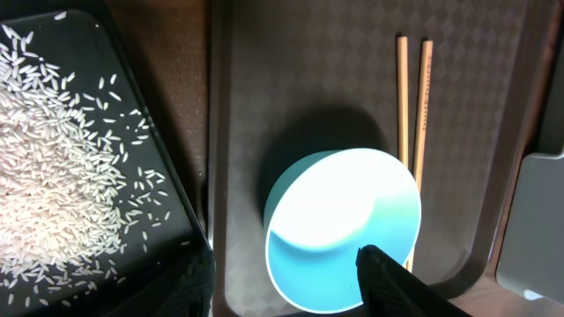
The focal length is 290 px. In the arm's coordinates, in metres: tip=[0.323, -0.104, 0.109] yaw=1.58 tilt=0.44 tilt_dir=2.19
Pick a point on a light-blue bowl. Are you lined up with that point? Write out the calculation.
Light-blue bowl: at (344, 202)
Going straight down, the gripper lands at: (224, 174)
Error right in the image ≈ 0.098 m
Error up in the image ≈ -0.032 m
Image right, in the arm's axes = (cos(yaw), sin(yaw)) = (cos(1.58), sin(1.58)) = (-0.009, 1.000)
Image up, in the arm's axes = (-sin(yaw), cos(yaw)) = (-1.000, -0.009)
Move = error right × image right + error up × image up = 0.098 × (-0.009, 1.000) + (-0.032) × (-1.000, -0.009) = (0.031, 0.098) m
Target = tip + move = (0.323, -0.104) + (0.031, 0.098) = (0.354, -0.006) m
Distance to move = √(0.031² + 0.098²) = 0.103 m
Lined up (within 0.02 m)? 0.103 ≥ 0.02, so no
